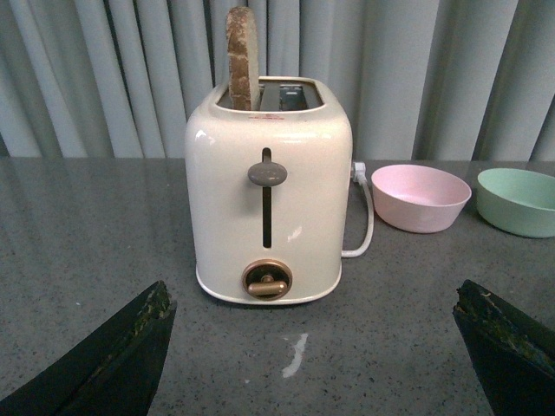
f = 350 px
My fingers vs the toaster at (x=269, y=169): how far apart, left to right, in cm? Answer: Left by 1.5cm.
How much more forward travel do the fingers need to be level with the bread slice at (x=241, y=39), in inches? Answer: About 8.9in.
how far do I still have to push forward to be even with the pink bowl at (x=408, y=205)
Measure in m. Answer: About 0.260m.
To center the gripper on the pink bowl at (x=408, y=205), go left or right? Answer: Right.
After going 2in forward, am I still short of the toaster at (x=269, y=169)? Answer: Yes.
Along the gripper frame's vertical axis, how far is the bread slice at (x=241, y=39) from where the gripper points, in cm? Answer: Up by 5.0cm.
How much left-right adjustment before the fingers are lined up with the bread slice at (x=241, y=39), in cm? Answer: Left by 3.8cm.
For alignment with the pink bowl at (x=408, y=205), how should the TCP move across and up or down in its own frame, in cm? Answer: Right by 13.6cm / down by 11.9cm.
